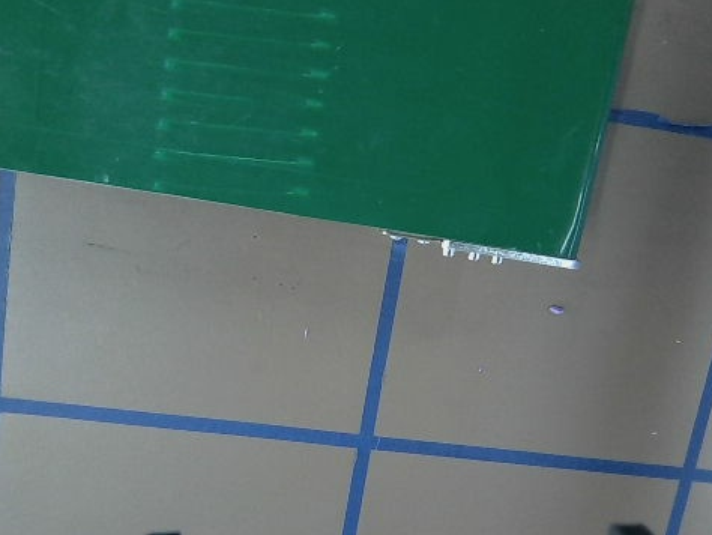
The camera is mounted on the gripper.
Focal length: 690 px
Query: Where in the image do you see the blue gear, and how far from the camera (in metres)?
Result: I can't answer that: there isn't a blue gear in the photo.
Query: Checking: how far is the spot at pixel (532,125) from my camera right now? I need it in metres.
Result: I'd say 0.374m.
